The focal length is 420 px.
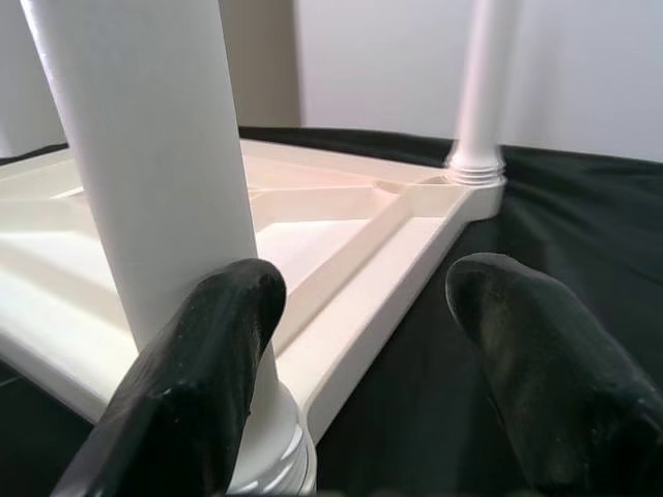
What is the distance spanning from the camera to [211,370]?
60mm

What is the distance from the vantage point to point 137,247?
0.273 feet

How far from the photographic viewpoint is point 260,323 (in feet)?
0.260

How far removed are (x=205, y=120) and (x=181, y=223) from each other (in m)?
0.021

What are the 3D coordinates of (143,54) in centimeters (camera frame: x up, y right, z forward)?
(3.3, -3.3, 7.3)

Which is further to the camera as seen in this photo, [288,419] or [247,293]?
[288,419]

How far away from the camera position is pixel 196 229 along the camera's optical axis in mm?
87

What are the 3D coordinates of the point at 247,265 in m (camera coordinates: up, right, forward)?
(-0.005, -0.017, 0.086)

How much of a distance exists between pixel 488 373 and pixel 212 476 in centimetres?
5.4

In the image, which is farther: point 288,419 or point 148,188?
point 288,419

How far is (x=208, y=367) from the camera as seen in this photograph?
2.37 inches

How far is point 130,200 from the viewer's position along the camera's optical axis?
0.080m

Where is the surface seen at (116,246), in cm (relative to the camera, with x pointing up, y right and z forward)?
(-0.1, -4.3, 8.3)

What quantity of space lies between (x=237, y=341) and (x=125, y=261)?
34mm

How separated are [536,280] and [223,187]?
66 mm

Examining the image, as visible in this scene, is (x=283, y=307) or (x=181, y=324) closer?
(x=181, y=324)

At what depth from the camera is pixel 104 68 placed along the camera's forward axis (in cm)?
7.2

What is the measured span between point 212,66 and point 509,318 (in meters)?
0.074

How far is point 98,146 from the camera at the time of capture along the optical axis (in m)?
0.076

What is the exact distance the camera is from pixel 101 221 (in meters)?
0.082
